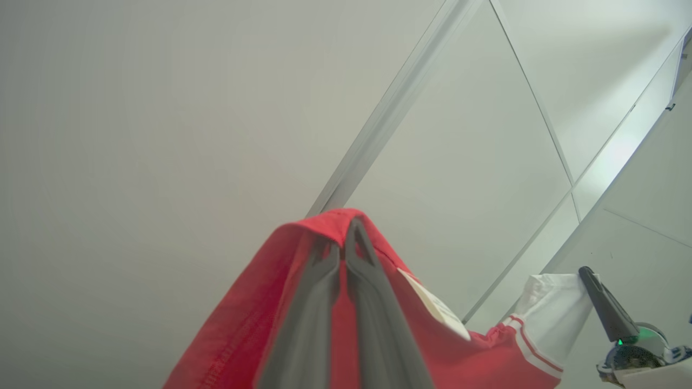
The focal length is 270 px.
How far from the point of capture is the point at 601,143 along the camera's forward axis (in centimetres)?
114.5

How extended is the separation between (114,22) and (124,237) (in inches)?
12.17

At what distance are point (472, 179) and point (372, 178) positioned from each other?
0.375 metres

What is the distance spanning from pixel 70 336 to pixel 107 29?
0.518m

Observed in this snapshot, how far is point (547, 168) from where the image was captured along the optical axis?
40.37 inches

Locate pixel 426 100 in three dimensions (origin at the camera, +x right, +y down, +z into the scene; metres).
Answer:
(0.179, -0.193, 0.581)

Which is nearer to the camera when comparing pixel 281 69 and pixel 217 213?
pixel 281 69

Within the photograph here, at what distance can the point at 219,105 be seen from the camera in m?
0.393

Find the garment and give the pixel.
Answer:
(253, 302)

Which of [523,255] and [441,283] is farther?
[523,255]

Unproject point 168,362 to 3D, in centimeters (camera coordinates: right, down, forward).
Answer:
(-39.1, 38.7, 58.3)

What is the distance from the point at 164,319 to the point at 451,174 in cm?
75.7

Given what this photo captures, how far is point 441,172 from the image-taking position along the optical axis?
718mm

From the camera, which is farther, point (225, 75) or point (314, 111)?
point (314, 111)

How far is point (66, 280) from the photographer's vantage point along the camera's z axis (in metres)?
0.405

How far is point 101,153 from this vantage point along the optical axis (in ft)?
1.152

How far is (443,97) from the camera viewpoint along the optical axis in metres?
0.599

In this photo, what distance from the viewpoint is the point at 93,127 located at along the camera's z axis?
0.332 m

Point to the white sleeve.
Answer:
[551,308]
